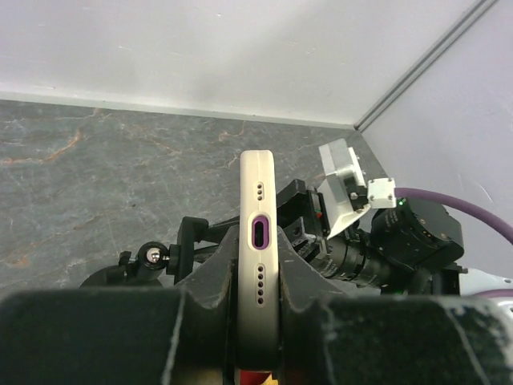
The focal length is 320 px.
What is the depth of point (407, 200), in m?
0.276
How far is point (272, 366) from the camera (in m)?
0.085
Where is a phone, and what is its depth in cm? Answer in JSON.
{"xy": [257, 290], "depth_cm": 8.9}
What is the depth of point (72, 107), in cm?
51.9
